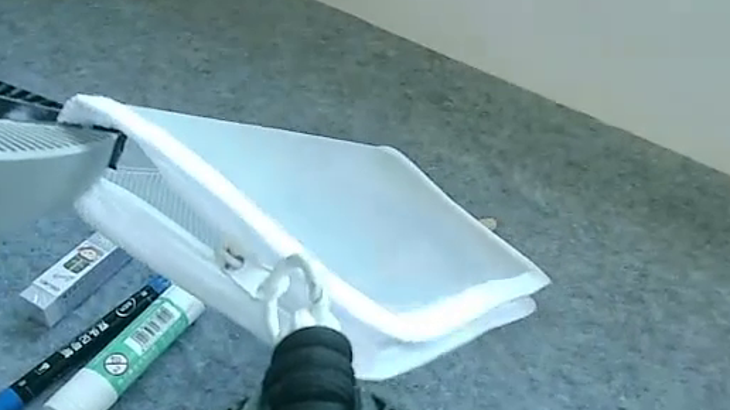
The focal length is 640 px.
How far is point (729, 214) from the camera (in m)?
0.427
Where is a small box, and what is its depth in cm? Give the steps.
Position in the image: (75, 274)
Endpoints: (60, 260), (88, 295)
Size in pixels = √((88 − 60)² + (295 − 260)²) = 45 px
Physical size ≈ 2.1 cm
Distance = focal length × physical size ÷ size in pixels = 640 × 2.1 ÷ 45 = 29.9 cm
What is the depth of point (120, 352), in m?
0.276
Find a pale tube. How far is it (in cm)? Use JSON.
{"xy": [125, 355], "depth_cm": 27.6}
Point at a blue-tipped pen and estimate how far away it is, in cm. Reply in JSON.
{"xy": [54, 366], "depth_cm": 27.5}
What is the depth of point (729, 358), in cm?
33.6
